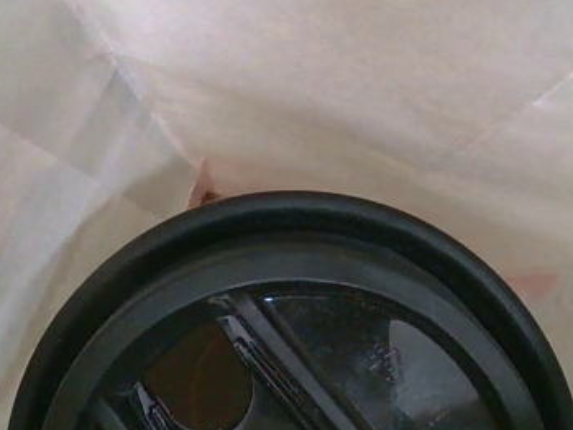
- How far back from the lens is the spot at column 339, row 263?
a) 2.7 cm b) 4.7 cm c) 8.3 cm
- c
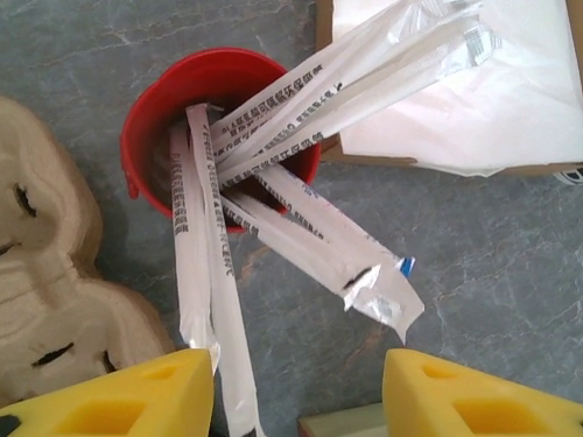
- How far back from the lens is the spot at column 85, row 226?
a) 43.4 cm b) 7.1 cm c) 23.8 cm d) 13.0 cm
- c
